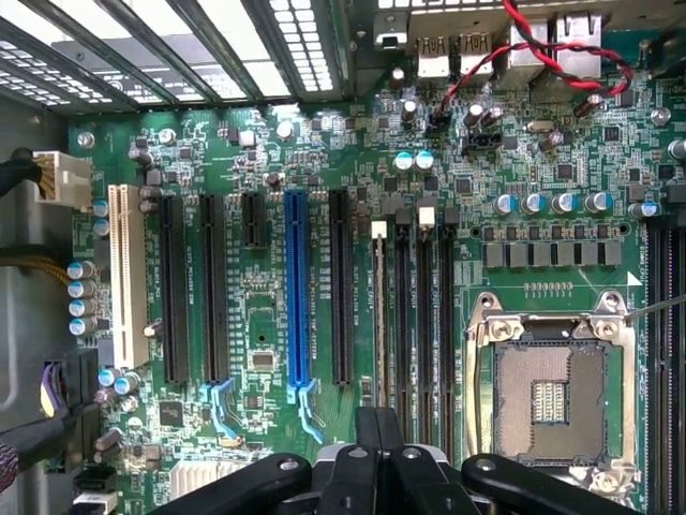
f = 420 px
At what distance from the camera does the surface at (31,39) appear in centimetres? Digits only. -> 13.9
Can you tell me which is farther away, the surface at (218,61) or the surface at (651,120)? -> surface at (651,120)
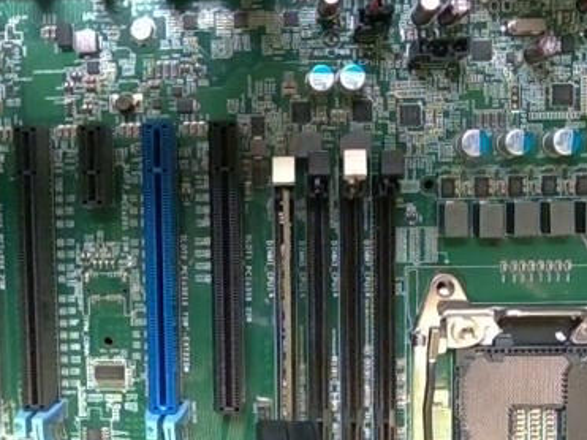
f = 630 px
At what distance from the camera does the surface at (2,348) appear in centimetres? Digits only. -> 19.7
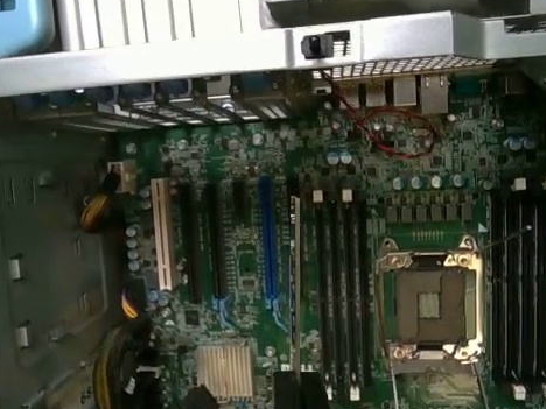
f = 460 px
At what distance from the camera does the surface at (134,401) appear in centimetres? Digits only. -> 34.8
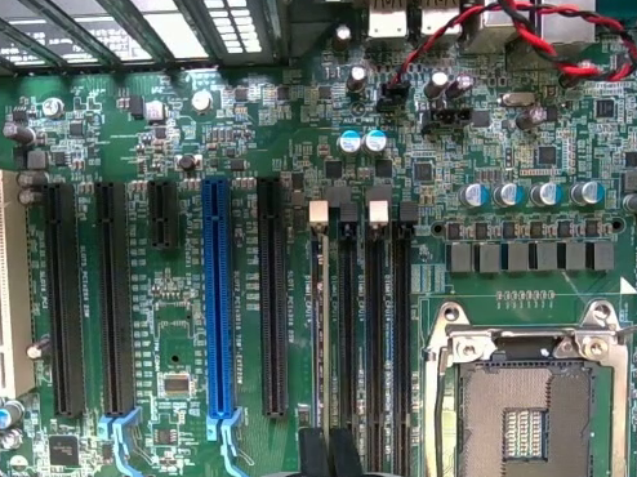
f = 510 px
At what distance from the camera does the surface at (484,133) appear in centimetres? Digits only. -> 19.5
